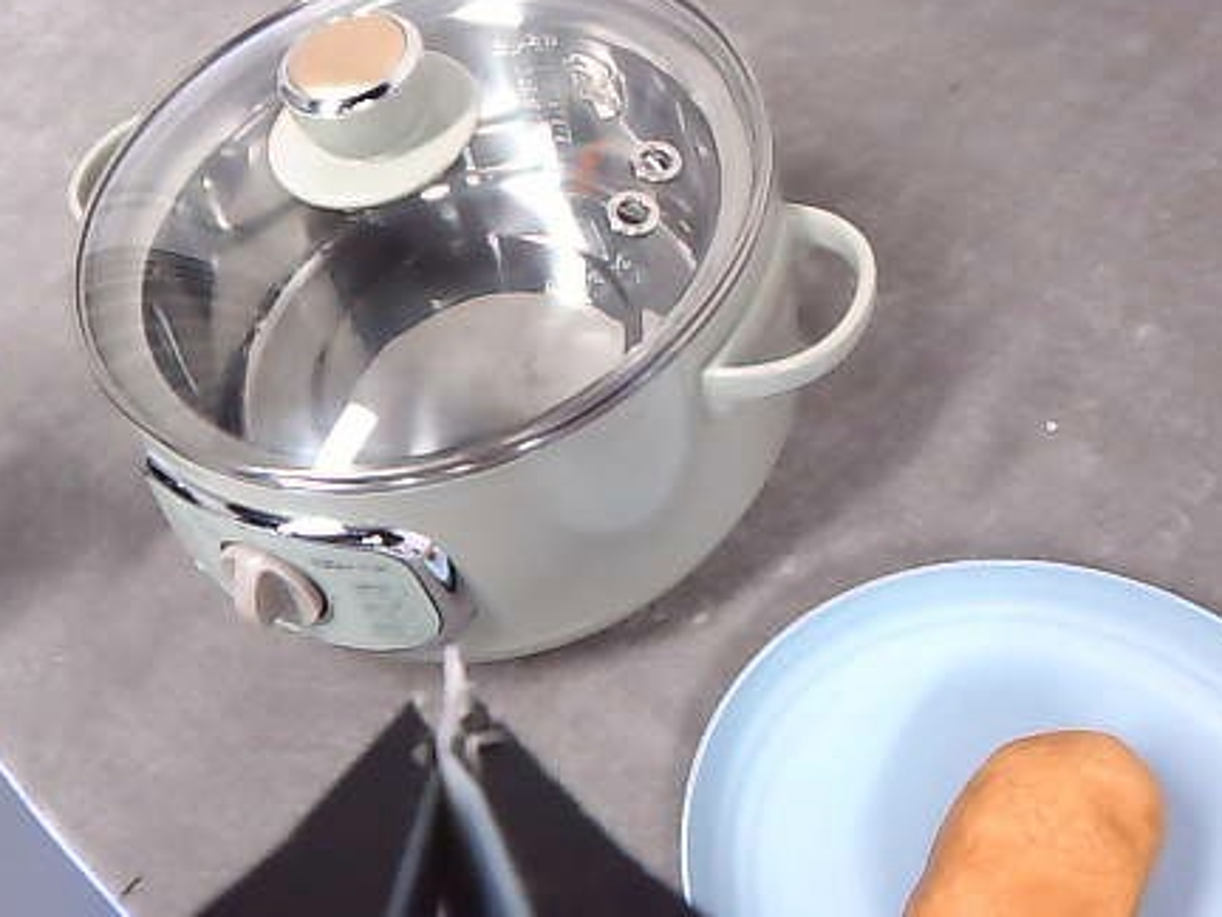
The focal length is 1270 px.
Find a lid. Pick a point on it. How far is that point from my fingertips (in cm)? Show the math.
Where the fingertips would meet: at (445, 729), depth ≈ 13.4 cm
Lid: at (434, 309), depth ≈ 54.0 cm
Ahead = object depth − fingertip depth = 54.0 − 13.4 = 40.6 cm
Right of the fingertips ≈ -0.5 cm
Down from the fingertips ≈ -9.9 cm
Distance = √(ahead² + right² + down²) = √(40.6² + (-0.5)² + (-9.9)²) = 41.8 cm
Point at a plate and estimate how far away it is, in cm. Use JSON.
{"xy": [835, 757], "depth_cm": 41.9}
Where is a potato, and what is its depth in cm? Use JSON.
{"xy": [1025, 898], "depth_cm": 33.5}
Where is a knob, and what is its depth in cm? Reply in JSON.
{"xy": [270, 592], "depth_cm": 40.2}
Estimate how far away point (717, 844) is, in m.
0.406
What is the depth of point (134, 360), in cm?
42.4
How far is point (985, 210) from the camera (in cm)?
53.2
